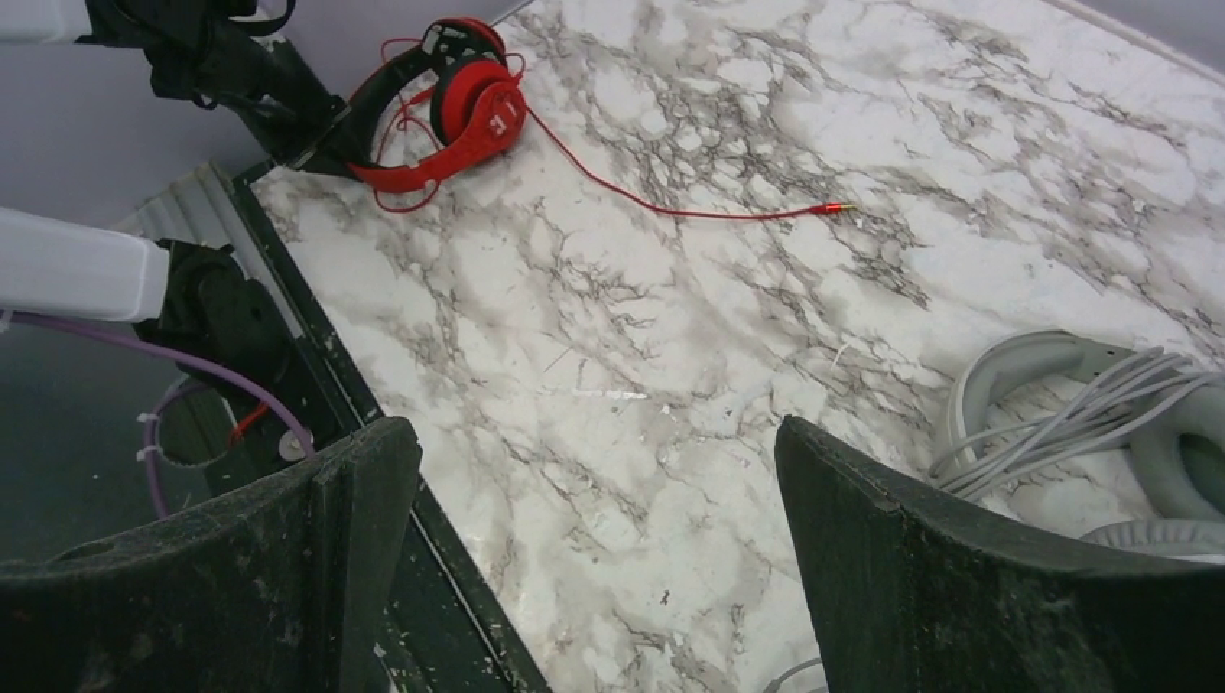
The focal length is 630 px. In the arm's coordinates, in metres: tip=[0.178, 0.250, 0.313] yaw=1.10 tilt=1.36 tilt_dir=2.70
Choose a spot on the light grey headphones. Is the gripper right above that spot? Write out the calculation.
Light grey headphones: pixel (1146, 407)
Going straight down, the gripper lands at: (683, 591)
Offset right in the image ~ 0.279 m
Offset up in the image ~ 0.085 m
Image right, in the arm's axes = (cos(yaw), sin(yaw)) = (cos(1.10), sin(1.10)) = (0.454, 0.891)
Image up, in the arm's axes = (-sin(yaw), cos(yaw)) = (-0.891, 0.454)
Move = offset right * image right + offset up * image up = 0.279 * (0.454, 0.891) + 0.085 * (-0.891, 0.454) = (0.051, 0.287) m
Goal = tip + move = (0.178, 0.250) + (0.051, 0.287) = (0.229, 0.537) m
Distance to move = sqrt(0.051**2 + 0.287**2) = 0.291 m
Lined up (within 0.02 m)? 0.291 >= 0.02, so no
